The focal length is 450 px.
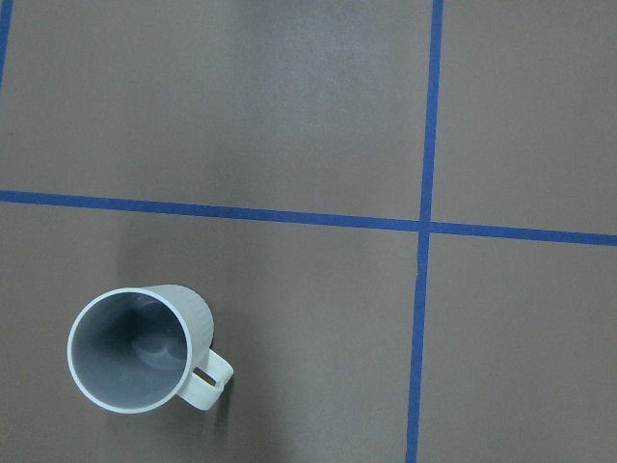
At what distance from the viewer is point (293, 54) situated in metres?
0.411

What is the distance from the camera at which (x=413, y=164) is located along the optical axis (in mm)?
409

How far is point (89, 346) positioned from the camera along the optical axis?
31.9 cm

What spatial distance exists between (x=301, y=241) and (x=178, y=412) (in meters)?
0.187

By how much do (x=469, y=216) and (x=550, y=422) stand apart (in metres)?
0.200

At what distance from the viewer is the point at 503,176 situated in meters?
0.410

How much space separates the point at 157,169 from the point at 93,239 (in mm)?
85

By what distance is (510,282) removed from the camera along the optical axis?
406 millimetres

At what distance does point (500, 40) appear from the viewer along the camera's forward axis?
0.416m

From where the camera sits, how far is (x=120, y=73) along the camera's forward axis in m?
0.406

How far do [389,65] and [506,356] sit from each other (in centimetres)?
28.7

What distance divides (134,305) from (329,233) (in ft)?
0.587

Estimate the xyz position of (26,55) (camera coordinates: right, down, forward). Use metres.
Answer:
(-0.258, -0.159, 0.405)

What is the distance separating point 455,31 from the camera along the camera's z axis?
415 mm

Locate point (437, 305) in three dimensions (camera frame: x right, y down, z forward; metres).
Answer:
(0.116, 0.068, 0.404)

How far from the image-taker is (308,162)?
407 mm

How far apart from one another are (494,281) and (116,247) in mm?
343

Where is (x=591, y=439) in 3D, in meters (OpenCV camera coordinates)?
(0.256, 0.190, 0.402)
